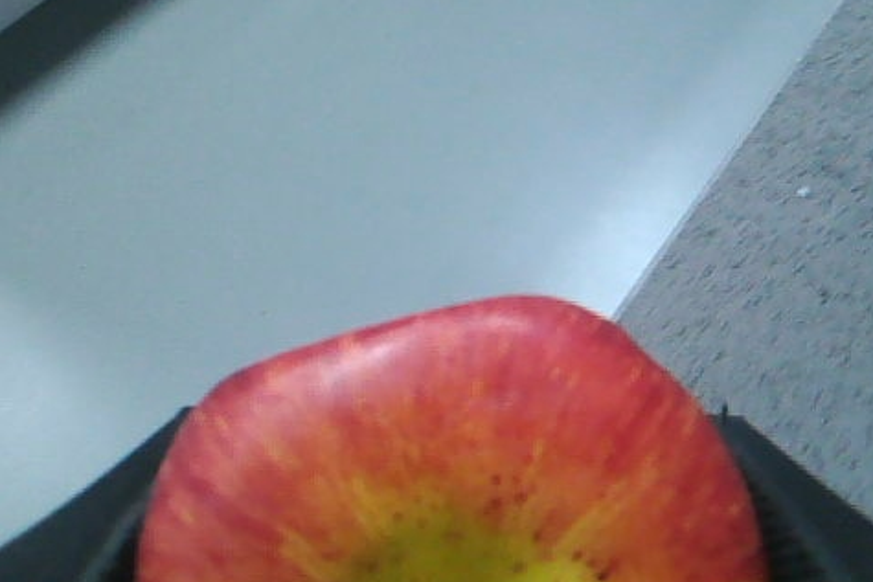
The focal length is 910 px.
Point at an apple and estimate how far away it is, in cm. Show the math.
Position in the image: (465, 509)
Opposite edges: (149, 508), (750, 508)
Span in pixels = 750 − 149 = 601 px
Physical span ≈ 5.7 cm
Depth = focal length × physical span / span in pixels = 910 × 5.7 / 601 = 8.6 cm
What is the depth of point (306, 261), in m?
1.408
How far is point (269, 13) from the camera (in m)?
1.744
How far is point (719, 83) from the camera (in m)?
1.587
